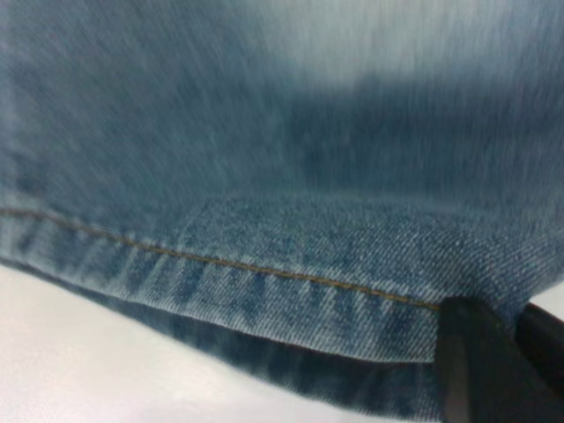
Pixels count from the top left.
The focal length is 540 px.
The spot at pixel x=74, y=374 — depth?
8.5 in
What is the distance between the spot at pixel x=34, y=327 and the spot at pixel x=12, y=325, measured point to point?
0.3 in
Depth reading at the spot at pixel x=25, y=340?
8.5 in
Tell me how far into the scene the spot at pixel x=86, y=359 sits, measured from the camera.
8.5 in
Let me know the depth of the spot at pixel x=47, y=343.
8.5 in
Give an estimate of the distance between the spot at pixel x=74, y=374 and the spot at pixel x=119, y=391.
0.8 in
